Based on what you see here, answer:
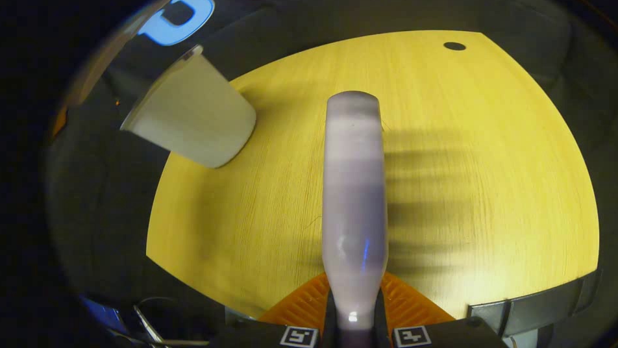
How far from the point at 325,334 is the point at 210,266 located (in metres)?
0.310

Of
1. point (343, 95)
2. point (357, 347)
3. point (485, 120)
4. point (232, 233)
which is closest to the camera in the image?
point (357, 347)

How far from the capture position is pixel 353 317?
8.1 centimetres

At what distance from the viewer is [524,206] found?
130 mm

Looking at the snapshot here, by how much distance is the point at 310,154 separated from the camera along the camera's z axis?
0.276 metres

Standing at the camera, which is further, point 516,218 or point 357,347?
point 516,218

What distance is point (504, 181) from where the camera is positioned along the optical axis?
0.153 m

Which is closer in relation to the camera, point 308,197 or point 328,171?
point 328,171

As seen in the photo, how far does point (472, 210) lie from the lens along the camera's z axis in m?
0.162

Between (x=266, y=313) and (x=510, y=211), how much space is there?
9.74 inches

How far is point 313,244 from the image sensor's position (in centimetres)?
22.5

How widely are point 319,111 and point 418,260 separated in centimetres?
26.5

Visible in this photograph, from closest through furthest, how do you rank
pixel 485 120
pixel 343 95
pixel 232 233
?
pixel 343 95 < pixel 485 120 < pixel 232 233

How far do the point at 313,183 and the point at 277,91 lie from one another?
25.5cm

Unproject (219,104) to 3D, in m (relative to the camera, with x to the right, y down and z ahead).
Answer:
(-0.147, -0.125, 0.292)

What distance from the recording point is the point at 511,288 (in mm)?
101

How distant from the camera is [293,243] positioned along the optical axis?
0.237m

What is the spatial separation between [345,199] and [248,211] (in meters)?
0.228

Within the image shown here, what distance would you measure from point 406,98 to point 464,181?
0.156 metres

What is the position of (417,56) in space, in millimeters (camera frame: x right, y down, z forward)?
(180, -255, 285)

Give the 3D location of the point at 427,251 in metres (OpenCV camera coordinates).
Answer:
(0.116, 0.087, 0.168)

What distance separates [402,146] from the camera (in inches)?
8.92
